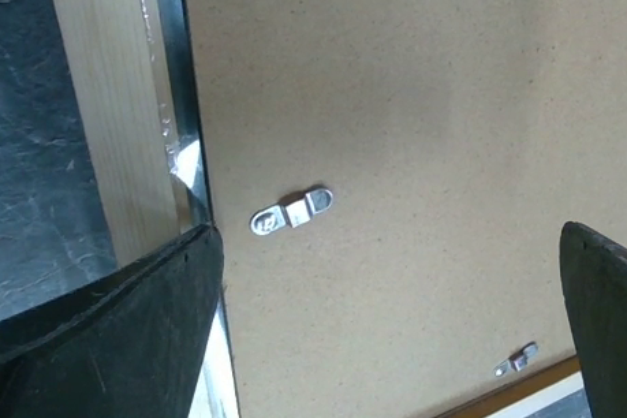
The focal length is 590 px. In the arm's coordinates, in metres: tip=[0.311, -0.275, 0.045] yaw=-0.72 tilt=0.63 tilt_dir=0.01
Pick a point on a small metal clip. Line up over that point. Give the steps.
Small metal clip: at (294, 212)
Spot straight below the gripper: (339, 190)
Error right in the picture ≈ -0.014 m
Error up in the picture ≈ -0.003 m
Picture right, in the arm's axes = (cos(yaw), sin(yaw)) = (cos(-0.72), sin(-0.72)) = (0.752, -0.659)
Picture up, in the arm's axes = (-sin(yaw), cos(yaw)) = (0.659, 0.752)
Move = error right * picture right + error up * picture up = -0.014 * (0.752, -0.659) + (-0.003) * (0.659, 0.752) = (-0.013, 0.007) m
Target = tip + move = (0.311, -0.275) + (-0.013, 0.007) = (0.298, -0.268) m
Distance to move = sqrt((-0.013)^2 + 0.007^2) = 0.015 m
Lined up before moving (within 0.02 m)? 0.015 < 0.02, so yes
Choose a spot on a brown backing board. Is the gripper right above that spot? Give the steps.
Brown backing board: at (612, 33)
Spot straight below the gripper: (339, 190)
Error right in the picture ≈ 0.103 m
Error up in the picture ≈ 0.033 m
Picture right, in the arm's axes = (cos(yaw), sin(yaw)) = (cos(-0.72), sin(-0.72)) = (0.752, -0.659)
Picture up, in the arm's axes = (-sin(yaw), cos(yaw)) = (0.659, 0.752)
Move = error right * picture right + error up * picture up = 0.103 * (0.752, -0.659) + 0.033 * (0.659, 0.752) = (0.099, -0.043) m
Target = tip + move = (0.311, -0.275) + (0.099, -0.043) = (0.410, -0.318) m
Distance to move = sqrt(0.099^2 + (-0.043)^2) = 0.108 m
Lined up (within 0.02 m)? 0.108 >= 0.02, so no
